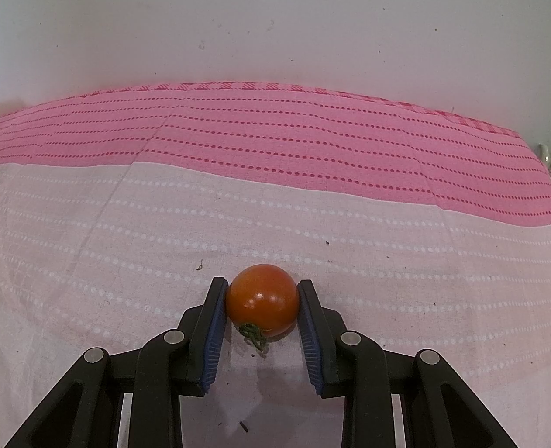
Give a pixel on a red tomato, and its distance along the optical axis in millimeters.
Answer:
(262, 296), 102 millimeters

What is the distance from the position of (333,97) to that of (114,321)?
0.270m

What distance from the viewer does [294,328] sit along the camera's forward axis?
119 mm

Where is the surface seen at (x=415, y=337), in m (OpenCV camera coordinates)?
(0.073, 0.059, 0.118)

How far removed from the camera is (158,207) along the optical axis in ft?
0.513

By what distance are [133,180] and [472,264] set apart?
0.241m

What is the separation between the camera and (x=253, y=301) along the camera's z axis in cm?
10.1

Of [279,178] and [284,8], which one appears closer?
[279,178]

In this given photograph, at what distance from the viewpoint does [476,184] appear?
0.650 ft

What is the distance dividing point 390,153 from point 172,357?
0.215 metres

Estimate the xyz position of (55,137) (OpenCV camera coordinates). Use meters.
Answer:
(-0.239, -0.093, 0.209)

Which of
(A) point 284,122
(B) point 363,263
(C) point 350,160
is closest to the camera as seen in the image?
(B) point 363,263

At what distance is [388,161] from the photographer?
0.203 meters

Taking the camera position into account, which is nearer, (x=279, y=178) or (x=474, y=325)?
(x=474, y=325)

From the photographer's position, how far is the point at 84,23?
0.645ft

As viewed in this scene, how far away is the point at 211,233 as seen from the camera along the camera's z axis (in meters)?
0.149

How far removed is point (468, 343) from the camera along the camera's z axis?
11.4 cm

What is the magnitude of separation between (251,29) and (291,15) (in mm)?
45
